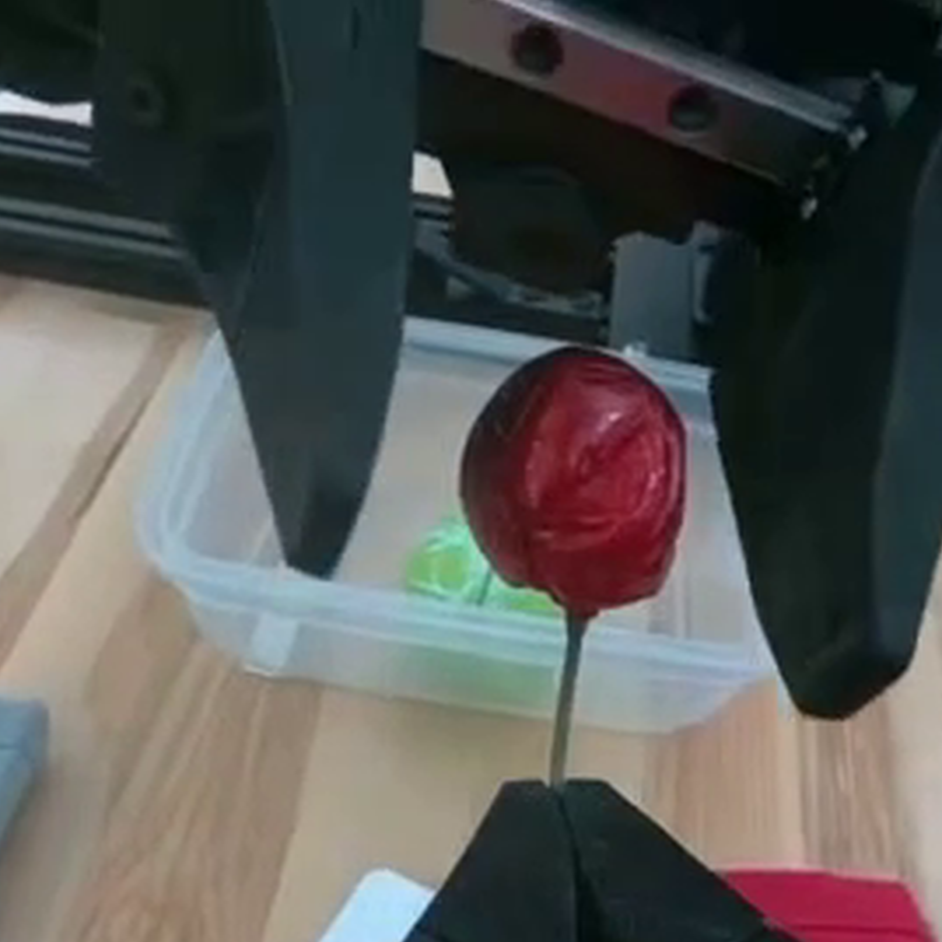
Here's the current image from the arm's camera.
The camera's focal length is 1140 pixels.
The camera is separated from the red cloth by 267mm.
A grasp on the red cherry requires a jaw opening of about 20mm.
